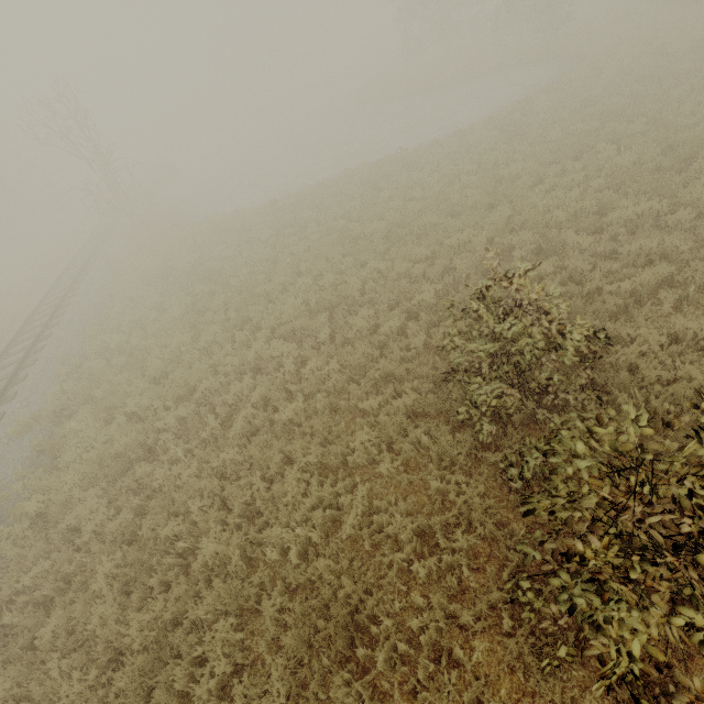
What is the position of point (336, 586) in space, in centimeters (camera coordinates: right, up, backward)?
(-21, -315, -472)

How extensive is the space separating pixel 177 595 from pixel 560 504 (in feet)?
17.6

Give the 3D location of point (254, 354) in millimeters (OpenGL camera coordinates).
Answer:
(-2491, -70, -9008)

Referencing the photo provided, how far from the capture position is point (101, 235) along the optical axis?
25250 mm

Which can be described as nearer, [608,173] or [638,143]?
[608,173]

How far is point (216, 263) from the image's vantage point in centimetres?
1455

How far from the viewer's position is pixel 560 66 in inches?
830

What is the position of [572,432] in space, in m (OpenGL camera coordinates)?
(2.15, -0.79, -3.43)

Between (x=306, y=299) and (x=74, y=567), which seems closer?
(x=74, y=567)

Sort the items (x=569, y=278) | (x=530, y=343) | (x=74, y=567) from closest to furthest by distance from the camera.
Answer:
1. (x=530, y=343)
2. (x=74, y=567)
3. (x=569, y=278)

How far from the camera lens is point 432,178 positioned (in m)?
13.5

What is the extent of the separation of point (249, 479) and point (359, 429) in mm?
2221

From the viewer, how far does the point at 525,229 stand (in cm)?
988

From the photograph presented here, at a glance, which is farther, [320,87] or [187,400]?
[320,87]

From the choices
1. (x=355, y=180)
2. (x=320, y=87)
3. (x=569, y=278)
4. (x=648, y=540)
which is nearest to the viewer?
(x=648, y=540)

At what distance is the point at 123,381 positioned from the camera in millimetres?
10422

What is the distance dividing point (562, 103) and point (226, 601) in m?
20.8

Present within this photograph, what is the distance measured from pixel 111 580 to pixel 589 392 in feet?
27.5

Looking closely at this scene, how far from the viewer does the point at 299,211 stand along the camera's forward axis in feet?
51.5
